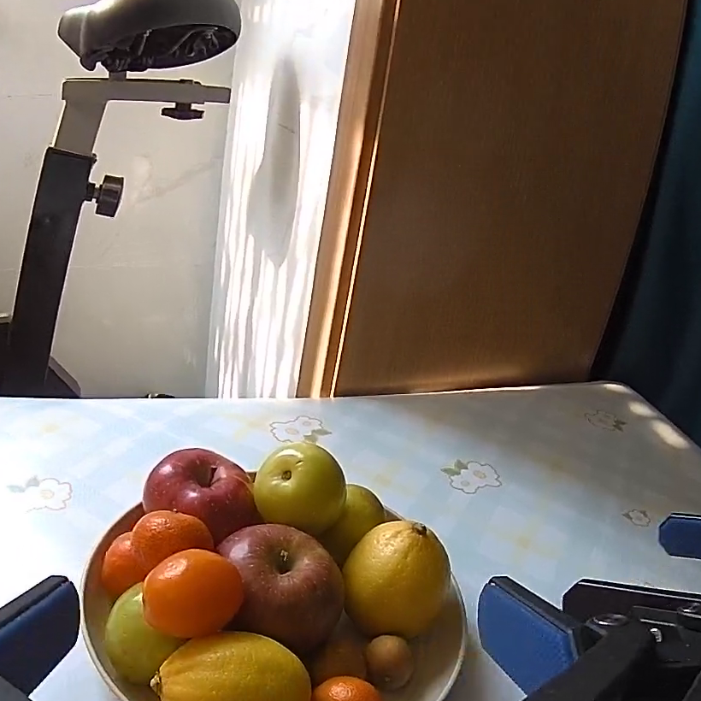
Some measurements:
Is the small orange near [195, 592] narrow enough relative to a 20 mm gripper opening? No
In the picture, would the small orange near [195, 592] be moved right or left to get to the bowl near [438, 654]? Right
